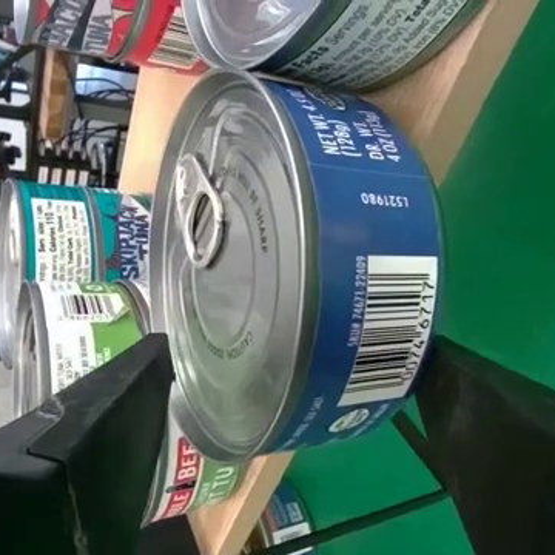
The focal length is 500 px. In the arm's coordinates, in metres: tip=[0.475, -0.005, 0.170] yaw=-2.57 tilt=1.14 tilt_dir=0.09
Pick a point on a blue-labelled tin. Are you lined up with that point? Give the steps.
Blue-labelled tin: at (296, 262)
Spot straight below the gripper: (302, 359)
Gap right in the image ≈ 0.024 m
Gap up in the image ≈ 0.018 m
Image right, in the arm's axes = (cos(yaw), sin(yaw)) = (cos(-2.57), sin(-2.57)) = (-0.841, -0.541)
Image up, in the arm's axes = (-sin(yaw), cos(yaw)) = (0.541, -0.841)
Move = gap right × image right + gap up × image up = 0.024 × (-0.841, -0.541) + 0.018 × (0.541, -0.841) = (-0.010, -0.028) m
Goal = tip + move = (0.475, -0.005) + (-0.010, -0.028) = (0.465, -0.033) m
Length of the move = √((-0.010)² + (-0.028)²) = 0.030 m
Lined up (within 0.02 m)? 0.030 ≥ 0.02, so no
